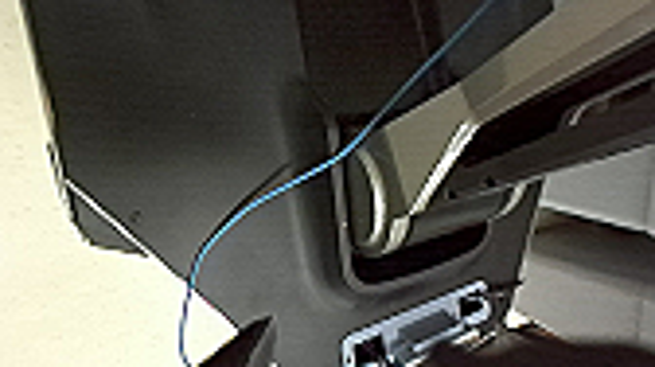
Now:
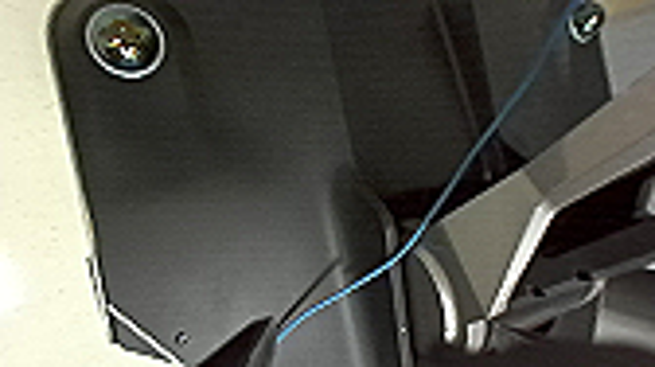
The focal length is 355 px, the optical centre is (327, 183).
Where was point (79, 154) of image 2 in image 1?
[37, 37]
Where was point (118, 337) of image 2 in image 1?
[80, 220]
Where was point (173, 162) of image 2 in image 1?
[129, 57]
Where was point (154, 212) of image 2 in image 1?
[111, 103]
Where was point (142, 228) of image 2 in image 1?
[100, 117]
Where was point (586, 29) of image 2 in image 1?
out of view
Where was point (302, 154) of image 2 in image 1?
[254, 61]
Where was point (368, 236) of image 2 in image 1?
[313, 137]
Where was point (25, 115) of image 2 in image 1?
out of view
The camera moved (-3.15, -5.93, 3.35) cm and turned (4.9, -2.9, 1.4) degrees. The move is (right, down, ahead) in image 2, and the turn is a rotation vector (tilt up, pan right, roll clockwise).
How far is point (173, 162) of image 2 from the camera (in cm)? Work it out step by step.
In image 1: (129, 57)
Lens distortion: small
With the camera's turn undone = (129, 57) rotated by (-4.9, 2.9, -1.4) degrees = (154, 97)
Disparity in y = 97 - 162 = -65 px
Pixels from centre = 97 - 183 = -86 px
Depth = (focal length * move down - pixels from centre * move ahead) / disparity = (355 * (-5.93) - (-86) * 3.35) / (-65) = (-2105.15 - (-288.1)) / (-65) = -1817.05 / (-65) = 28.0 cm
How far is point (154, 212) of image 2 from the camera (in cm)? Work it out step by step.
In image 1: (111, 103)
Lens distortion: small
With the camera's turn undone = (111, 103) rotated by (-4.9, 2.9, -1.4) degrees = (136, 141)
Disparity in y = 141 - 212 = -71 px
Pixels from centre = 141 - 183 = -42 px
Depth = (focal length * move down - pixels from centre * move ahead) / disparity = (355 * (-5.93) - (-42) * 3.35) / (-71) = (-2105.15 - (-140.7)) / (-71) = -1964.45 / (-71) = 27.7 cm
